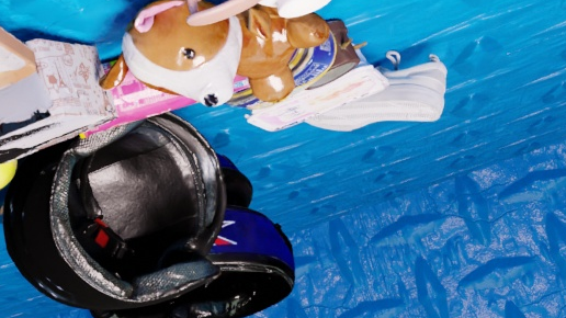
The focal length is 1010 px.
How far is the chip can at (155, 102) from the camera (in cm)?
105.7
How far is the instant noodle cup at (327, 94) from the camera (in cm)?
129.1
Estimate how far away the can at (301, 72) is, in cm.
112.6
